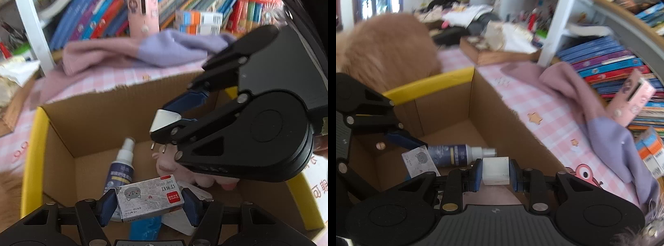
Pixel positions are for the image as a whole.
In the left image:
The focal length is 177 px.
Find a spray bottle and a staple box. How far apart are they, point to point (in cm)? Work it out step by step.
Spray bottle: at (121, 166), depth ≈ 22.3 cm
Staple box: at (149, 199), depth ≈ 13.6 cm
Gap in the image plane ≈ 4.1 cm
Depth gap = 22.3 - 13.6 = 8.7 cm
Distance = √(gap in the image plane² + depth gap²) = √(4.1² + 8.7²) = 9.6 cm
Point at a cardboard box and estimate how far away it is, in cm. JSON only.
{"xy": [93, 118], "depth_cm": 21.4}
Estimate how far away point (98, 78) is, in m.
0.397
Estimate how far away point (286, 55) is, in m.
0.066
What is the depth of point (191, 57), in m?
0.407
